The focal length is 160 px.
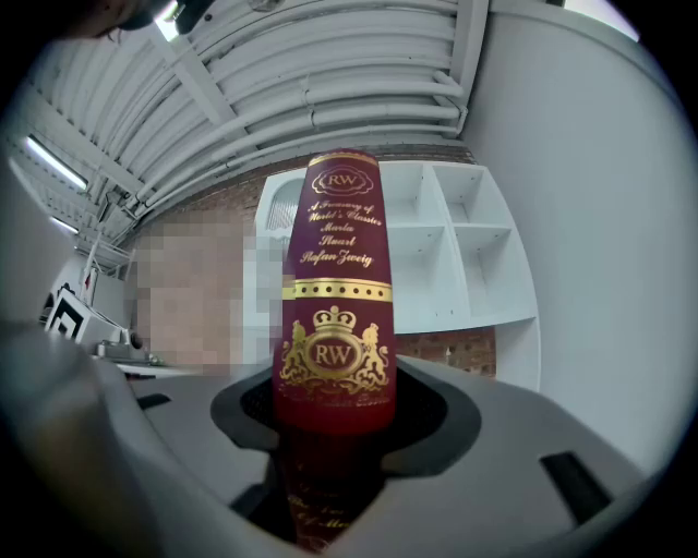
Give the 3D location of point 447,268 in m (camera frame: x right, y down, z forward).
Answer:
(0.314, -0.027, 0.482)

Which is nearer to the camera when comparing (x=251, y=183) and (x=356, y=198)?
(x=356, y=198)

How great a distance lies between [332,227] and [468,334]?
84.3 cm

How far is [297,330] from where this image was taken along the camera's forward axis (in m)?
0.061

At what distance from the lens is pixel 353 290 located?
0.215ft

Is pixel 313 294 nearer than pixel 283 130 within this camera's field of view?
Yes

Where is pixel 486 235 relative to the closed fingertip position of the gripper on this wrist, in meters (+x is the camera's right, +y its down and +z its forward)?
(0.526, -0.209, 0.401)

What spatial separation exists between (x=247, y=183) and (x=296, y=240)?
1589 mm

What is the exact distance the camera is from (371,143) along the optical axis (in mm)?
1069

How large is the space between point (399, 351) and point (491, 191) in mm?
795

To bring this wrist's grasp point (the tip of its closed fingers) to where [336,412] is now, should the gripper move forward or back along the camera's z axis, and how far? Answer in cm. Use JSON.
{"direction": "back", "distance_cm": 5.2}

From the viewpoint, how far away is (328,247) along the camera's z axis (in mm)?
70

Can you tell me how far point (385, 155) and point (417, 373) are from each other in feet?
4.397

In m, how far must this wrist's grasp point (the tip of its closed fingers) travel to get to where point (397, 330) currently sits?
0.353

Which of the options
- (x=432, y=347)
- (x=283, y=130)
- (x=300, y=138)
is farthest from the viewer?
(x=300, y=138)

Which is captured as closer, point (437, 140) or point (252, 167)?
point (437, 140)

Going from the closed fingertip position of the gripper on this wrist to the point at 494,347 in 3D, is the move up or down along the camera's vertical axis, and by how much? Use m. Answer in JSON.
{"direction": "down", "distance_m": 0.282}

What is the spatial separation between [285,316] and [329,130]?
142.8 cm

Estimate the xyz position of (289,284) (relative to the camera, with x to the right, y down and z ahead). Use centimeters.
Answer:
(-2.6, 0.3, 6.9)

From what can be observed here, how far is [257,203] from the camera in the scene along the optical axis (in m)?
1.063

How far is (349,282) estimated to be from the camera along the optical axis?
0.216 ft

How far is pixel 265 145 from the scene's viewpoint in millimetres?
1061

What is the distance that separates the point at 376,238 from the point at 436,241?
1.858 ft

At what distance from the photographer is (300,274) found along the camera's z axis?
0.068 m

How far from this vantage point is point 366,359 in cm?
6.2

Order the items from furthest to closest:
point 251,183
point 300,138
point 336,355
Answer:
point 251,183
point 300,138
point 336,355

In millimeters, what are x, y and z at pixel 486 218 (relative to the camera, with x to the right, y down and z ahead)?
(604, -259, 578)
